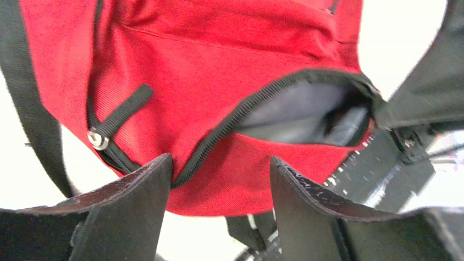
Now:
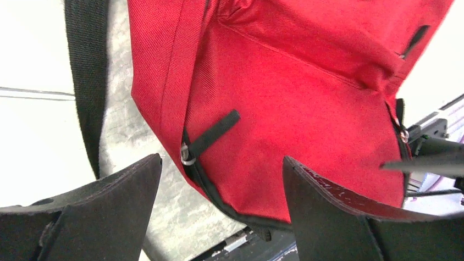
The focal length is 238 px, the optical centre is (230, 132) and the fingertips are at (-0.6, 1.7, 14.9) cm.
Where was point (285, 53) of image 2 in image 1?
[206, 43]
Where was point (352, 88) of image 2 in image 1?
[300, 63]
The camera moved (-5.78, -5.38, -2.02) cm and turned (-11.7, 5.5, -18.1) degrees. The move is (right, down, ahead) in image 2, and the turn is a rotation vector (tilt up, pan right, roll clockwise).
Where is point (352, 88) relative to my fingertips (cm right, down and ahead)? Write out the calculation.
Match in image 1: (300, 63)
Lens distortion: small
Without the rotation = (300, 63) rotated by (11.7, -5.5, 18.1) degrees = (307, 34)
Disparity in y = 34 - 88 = -54 px
Pixels from centre = 34 - 132 = -98 px
Depth = (focal length * move down - pixels from centre * move ahead) / disparity = (238 * (-5.38) - (-98) * (-2.02)) / (-54) = (-1280.44 - 197.96) / (-54) = -1478.4 / (-54) = 27.4 cm
Right of the camera = (x - centre x) * depth / focal length = (352 - 230) * 27.4 / 238 = 14.0 cm
Down from the camera = (y - centre y) * depth / focal length = (88 - 132) * 27.4 / 238 = -5.1 cm
From the fingertips = (right, down, depth) - fingertips = (14.0, -5.1, 27.4) - (-0.6, 1.7, 14.9) = (14.6, -6.8, 12.5) cm
Is that point where the fingertips would close? no
